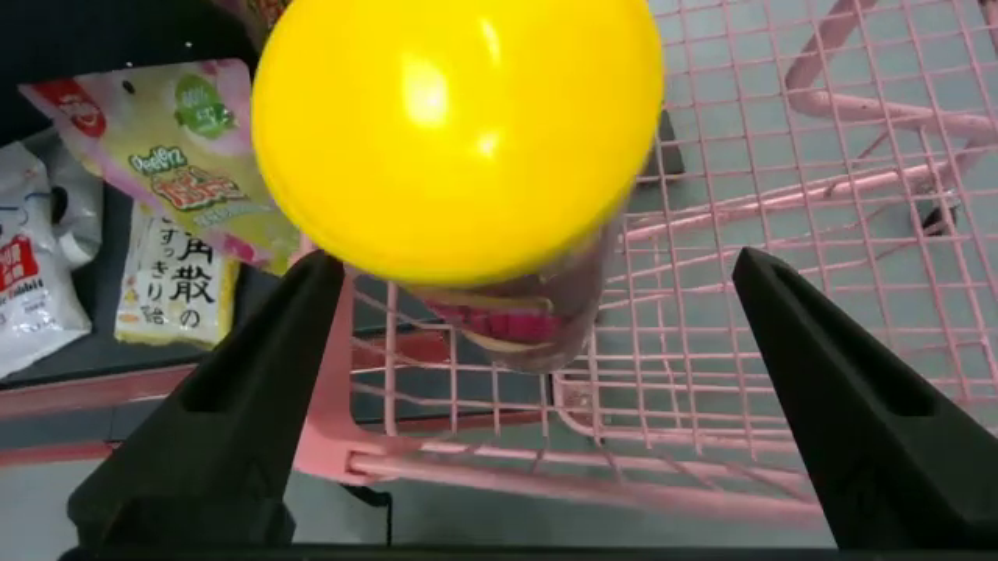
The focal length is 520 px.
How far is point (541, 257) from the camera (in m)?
0.082
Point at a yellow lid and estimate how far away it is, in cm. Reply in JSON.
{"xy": [451, 133], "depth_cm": 7.6}
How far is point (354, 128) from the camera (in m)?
0.079
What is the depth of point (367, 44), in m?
0.079
